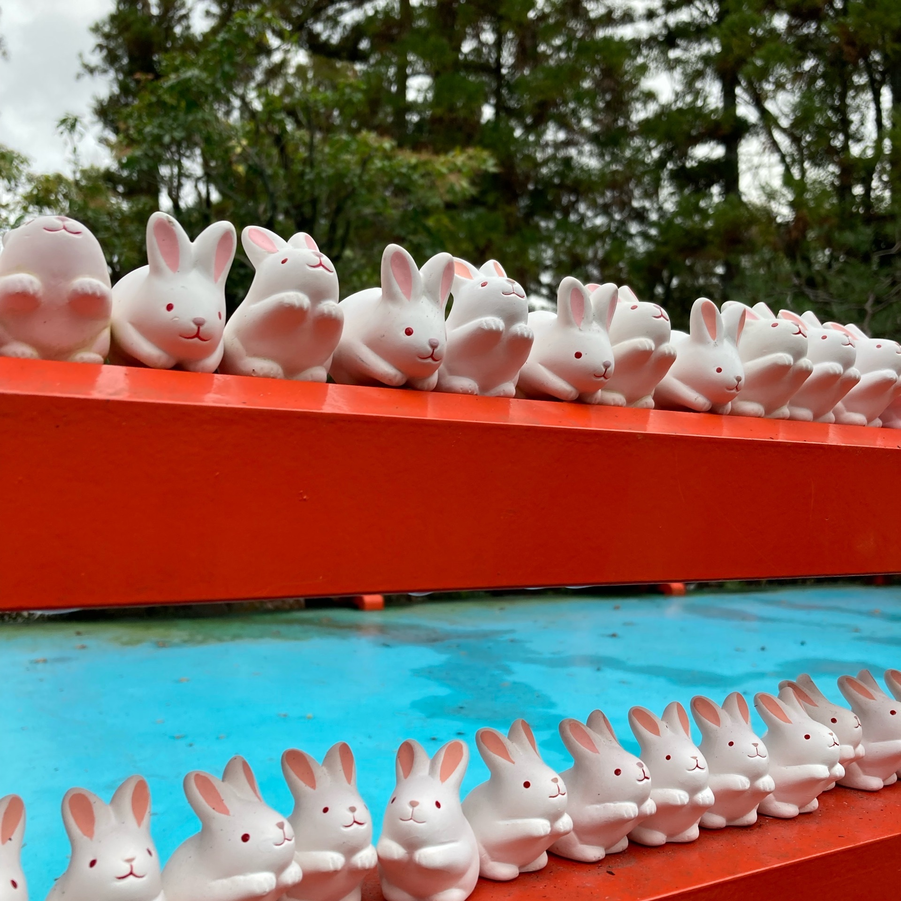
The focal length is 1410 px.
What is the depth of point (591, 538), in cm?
63.5
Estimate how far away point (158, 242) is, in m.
0.59
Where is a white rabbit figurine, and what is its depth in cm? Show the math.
Location: (513, 806)
Opposite edges: (517, 721), (517, 874)
Apparent size = 874 - 721 = 153 px
Actual size ≈ 7.3 cm
Depth = focal length · actual size / apparent size = 1410 · 7.3 / 153 = 67.3 cm
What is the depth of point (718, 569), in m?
0.67
